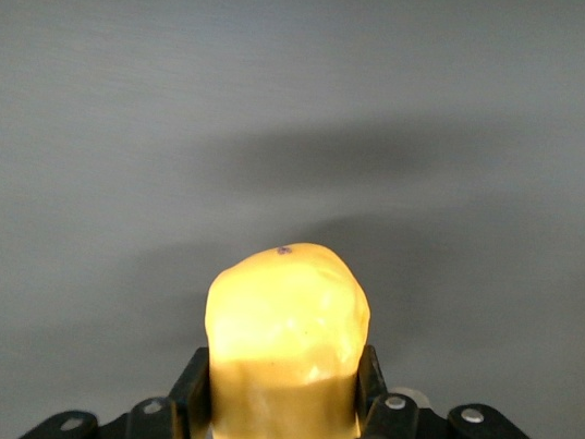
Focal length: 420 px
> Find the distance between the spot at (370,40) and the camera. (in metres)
0.201 m
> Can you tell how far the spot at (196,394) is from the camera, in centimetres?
13.0 cm
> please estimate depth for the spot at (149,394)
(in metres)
0.240 m
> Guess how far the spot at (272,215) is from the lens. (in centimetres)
21.9 cm
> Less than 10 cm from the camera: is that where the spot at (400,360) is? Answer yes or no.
No
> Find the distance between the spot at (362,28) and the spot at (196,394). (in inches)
6.8 in
